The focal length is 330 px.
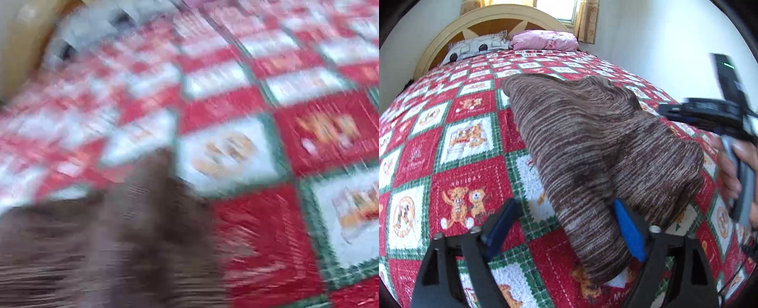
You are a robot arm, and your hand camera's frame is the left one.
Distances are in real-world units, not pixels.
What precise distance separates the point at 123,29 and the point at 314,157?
3.643 ft

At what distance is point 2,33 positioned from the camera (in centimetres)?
147.5

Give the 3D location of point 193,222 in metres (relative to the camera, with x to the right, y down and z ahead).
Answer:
(0.002, 0.040, 0.190)

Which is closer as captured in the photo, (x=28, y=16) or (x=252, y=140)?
(x=252, y=140)

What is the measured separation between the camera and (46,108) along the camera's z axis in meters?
0.696

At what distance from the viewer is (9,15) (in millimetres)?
1429

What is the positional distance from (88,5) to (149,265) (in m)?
1.385

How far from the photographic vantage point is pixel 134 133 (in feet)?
1.196

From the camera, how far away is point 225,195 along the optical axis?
22.4 cm

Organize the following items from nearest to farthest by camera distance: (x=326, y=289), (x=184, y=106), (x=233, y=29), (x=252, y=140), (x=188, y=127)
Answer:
(x=326, y=289)
(x=252, y=140)
(x=188, y=127)
(x=184, y=106)
(x=233, y=29)

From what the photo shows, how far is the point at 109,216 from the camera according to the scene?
0.606ft

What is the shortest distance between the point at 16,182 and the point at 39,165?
0.041 m

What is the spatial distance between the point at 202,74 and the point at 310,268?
0.335 meters

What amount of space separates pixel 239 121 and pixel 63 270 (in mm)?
196

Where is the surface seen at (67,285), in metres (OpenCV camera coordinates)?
(-0.074, 0.072, 0.173)

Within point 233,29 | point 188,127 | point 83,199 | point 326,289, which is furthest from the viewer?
point 233,29

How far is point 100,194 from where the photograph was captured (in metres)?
0.239

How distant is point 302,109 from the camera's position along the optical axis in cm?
28.2

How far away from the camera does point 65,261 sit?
0.616 feet

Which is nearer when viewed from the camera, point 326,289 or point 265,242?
point 326,289

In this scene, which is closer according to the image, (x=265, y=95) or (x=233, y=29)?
(x=265, y=95)

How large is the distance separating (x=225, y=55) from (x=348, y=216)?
1.186ft

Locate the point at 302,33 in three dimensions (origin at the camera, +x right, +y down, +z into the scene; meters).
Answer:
(0.167, -0.202, 0.480)
